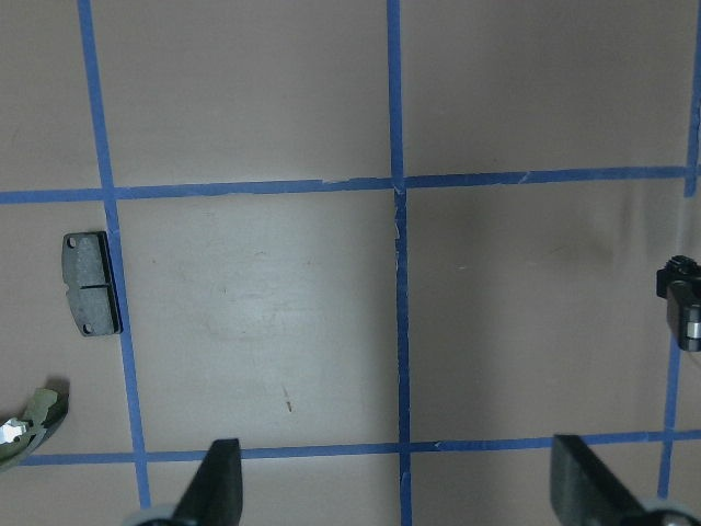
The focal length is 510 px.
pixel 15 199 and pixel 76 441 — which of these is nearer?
pixel 15 199

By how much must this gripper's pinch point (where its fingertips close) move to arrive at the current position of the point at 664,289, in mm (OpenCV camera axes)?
(208, -40, 199)

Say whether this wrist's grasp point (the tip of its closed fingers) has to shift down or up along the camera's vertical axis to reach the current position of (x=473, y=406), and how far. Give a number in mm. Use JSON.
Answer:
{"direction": "down", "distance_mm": 69}

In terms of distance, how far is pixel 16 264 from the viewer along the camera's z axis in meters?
0.430

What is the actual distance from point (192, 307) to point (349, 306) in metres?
0.136

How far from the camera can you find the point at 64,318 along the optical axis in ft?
1.441

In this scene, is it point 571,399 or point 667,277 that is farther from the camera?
point 571,399

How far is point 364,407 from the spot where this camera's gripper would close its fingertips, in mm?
305

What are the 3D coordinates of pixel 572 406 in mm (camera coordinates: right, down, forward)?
(197, 127, 458)

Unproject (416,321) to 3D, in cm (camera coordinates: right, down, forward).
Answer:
(5.5, 4.9, 44.2)

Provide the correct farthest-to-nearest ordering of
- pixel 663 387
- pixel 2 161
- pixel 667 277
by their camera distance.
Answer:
pixel 663 387 → pixel 2 161 → pixel 667 277

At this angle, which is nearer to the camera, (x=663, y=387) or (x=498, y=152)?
(x=498, y=152)

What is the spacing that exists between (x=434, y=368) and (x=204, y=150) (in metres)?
0.270

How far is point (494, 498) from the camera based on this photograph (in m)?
0.474

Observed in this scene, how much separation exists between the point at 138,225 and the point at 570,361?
0.391 m

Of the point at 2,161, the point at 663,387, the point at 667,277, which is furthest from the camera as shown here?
the point at 663,387

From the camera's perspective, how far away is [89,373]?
44.9cm

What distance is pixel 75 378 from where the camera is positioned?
449 mm

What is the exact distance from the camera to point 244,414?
0.457m

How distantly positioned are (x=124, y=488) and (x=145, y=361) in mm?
128

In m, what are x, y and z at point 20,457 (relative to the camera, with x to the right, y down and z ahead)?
(-0.282, 0.163, 0.428)

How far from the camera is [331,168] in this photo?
0.417m

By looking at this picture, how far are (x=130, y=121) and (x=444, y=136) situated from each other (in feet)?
0.832

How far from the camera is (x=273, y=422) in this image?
1.505 feet

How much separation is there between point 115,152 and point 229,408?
239 millimetres

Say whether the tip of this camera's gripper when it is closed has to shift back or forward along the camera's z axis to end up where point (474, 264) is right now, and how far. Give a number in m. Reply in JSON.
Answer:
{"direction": "forward", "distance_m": 0.273}

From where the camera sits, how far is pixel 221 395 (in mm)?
454
